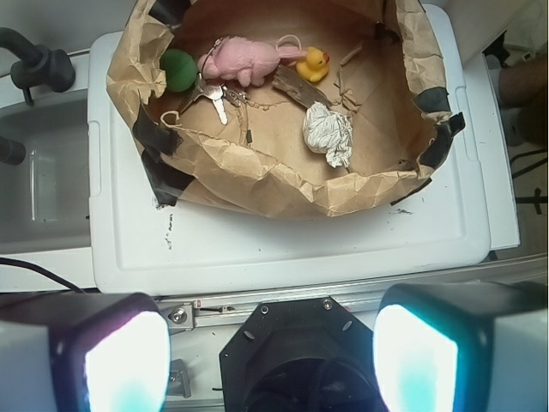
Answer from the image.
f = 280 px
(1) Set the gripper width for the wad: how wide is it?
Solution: about 0.045 meters
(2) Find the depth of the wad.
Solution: about 0.259 meters
